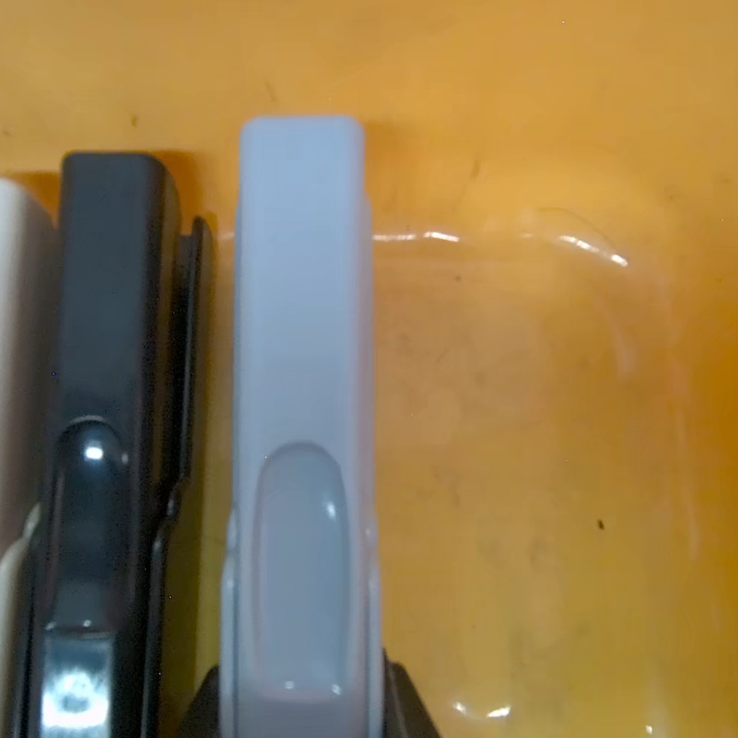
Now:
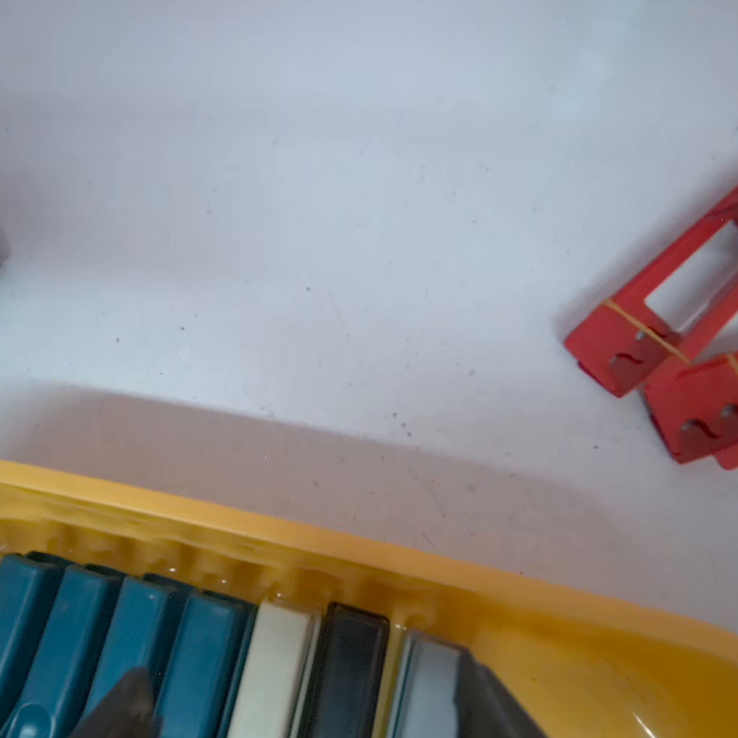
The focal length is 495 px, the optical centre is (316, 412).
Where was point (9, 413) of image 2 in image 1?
out of view
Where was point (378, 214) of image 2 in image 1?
out of view
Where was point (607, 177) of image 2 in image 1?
out of view
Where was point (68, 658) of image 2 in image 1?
out of view
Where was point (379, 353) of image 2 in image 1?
out of view
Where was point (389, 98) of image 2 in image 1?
out of view
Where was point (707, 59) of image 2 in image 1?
out of view
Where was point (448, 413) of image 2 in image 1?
out of view
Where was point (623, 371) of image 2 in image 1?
out of view
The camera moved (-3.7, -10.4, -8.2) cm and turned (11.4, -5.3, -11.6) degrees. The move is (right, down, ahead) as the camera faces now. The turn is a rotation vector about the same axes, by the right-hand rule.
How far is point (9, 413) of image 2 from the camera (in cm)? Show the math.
Match in image 1: out of view, so can't triangulate
Depth by eye ≈ 26.5 cm
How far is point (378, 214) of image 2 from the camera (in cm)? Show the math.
Match in image 1: out of view, so can't triangulate
Depth by eye ≈ 28.7 cm
